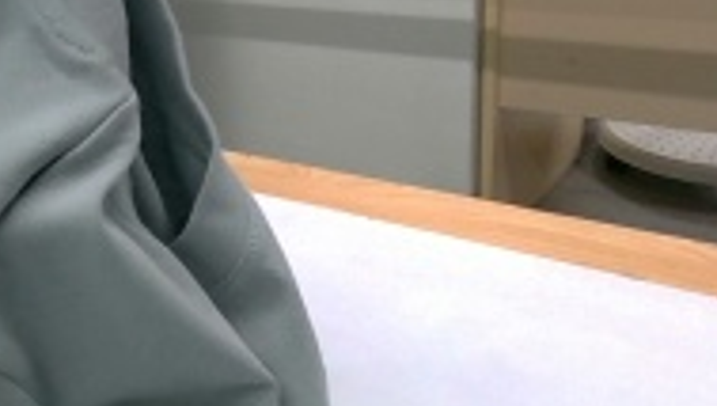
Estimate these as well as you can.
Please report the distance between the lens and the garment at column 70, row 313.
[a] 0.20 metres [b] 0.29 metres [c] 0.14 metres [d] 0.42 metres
a
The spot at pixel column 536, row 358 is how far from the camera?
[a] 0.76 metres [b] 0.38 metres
b
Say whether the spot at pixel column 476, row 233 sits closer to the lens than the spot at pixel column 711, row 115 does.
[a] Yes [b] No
a
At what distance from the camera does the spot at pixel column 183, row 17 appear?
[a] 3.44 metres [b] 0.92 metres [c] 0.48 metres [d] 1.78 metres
d
